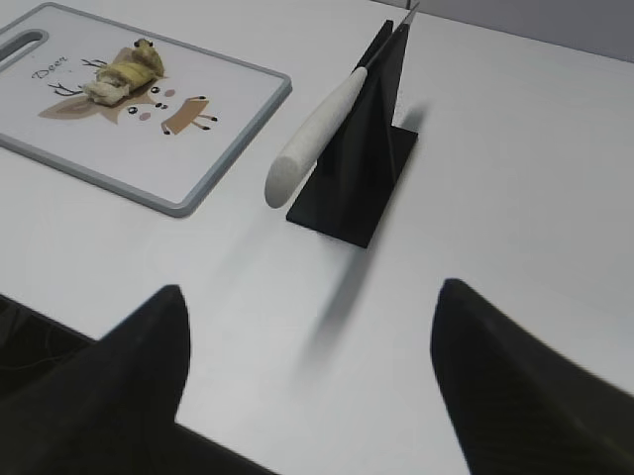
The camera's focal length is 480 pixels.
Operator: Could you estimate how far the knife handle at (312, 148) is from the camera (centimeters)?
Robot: I'd say 29.2 cm.
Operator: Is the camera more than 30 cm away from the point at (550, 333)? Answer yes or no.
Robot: Yes
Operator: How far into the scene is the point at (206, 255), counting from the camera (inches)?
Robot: About 16.5 in.
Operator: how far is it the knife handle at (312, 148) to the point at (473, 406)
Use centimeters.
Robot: Estimated: 21.2 cm.
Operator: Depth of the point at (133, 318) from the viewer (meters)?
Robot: The camera is 0.098 m from the point at (133, 318).
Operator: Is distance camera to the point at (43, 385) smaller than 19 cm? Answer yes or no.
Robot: Yes
